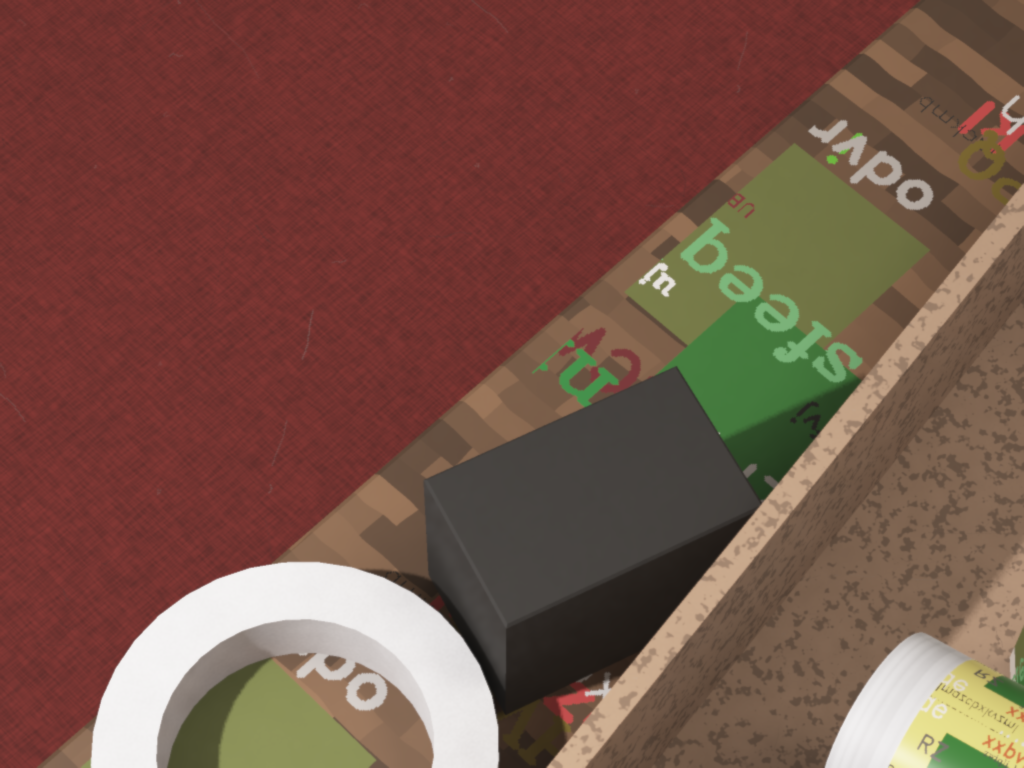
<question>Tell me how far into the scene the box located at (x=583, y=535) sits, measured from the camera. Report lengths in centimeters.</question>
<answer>69.8</answer>
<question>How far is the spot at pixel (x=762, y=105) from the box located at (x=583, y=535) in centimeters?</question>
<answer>95.3</answer>
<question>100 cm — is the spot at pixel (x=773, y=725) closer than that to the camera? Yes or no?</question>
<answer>yes</answer>
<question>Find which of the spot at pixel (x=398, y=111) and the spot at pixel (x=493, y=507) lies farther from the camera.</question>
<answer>spot at pixel (x=398, y=111)</answer>
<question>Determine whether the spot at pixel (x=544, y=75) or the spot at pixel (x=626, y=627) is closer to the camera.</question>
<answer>spot at pixel (x=626, y=627)</answer>
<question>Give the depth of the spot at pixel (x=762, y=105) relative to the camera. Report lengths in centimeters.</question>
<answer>161.7</answer>
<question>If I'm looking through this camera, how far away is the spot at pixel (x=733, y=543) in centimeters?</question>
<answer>68.4</answer>
